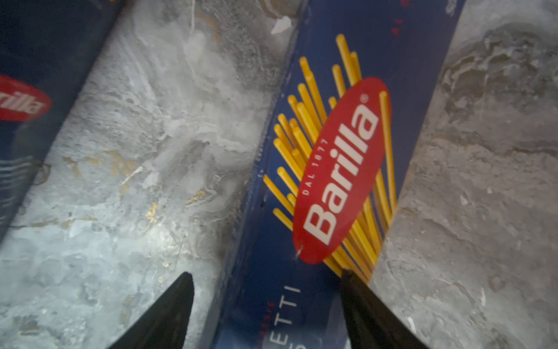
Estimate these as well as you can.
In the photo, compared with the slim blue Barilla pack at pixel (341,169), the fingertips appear lower.
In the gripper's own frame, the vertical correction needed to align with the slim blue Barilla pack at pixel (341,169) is 4.9 cm up.
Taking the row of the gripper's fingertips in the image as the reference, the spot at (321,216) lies above it.
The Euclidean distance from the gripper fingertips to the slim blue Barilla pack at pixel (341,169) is 6.2 cm.
